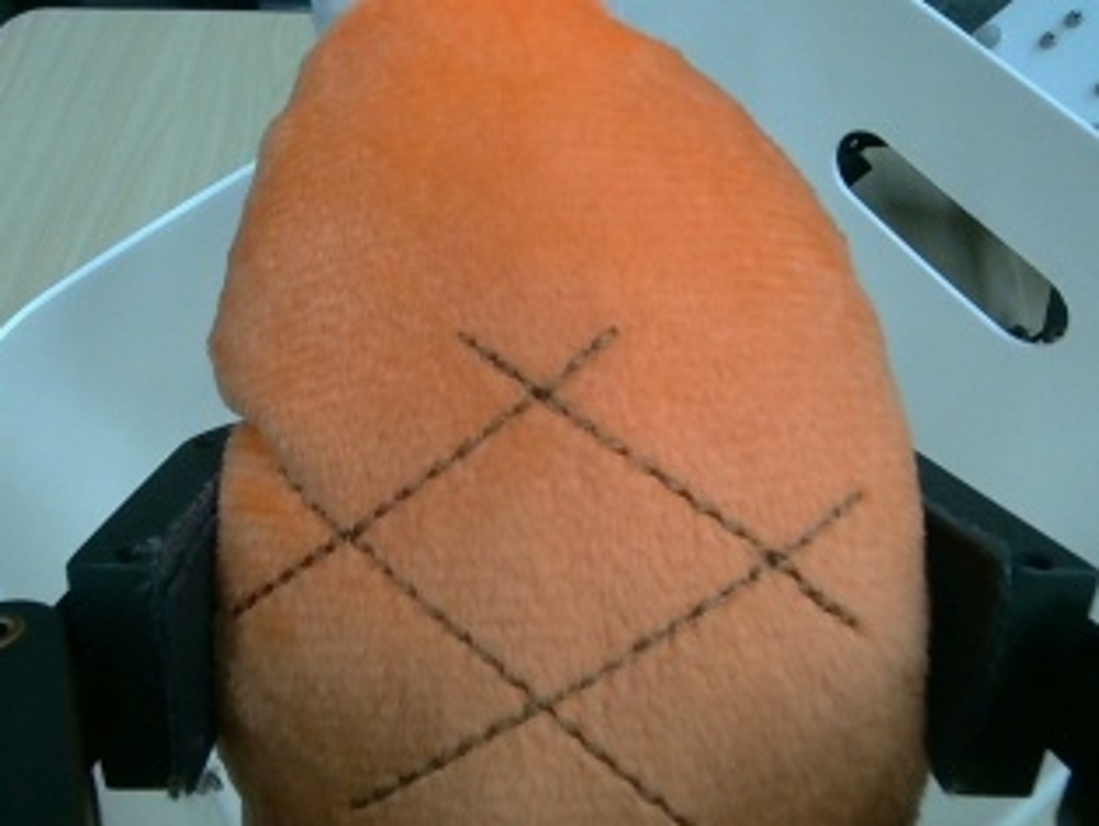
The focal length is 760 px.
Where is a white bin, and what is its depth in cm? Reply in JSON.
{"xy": [78, 404], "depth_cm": 19.0}
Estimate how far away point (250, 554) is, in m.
0.07
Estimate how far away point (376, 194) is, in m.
0.07
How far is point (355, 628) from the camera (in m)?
0.07
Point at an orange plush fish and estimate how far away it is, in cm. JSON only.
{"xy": [551, 435], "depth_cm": 6.3}
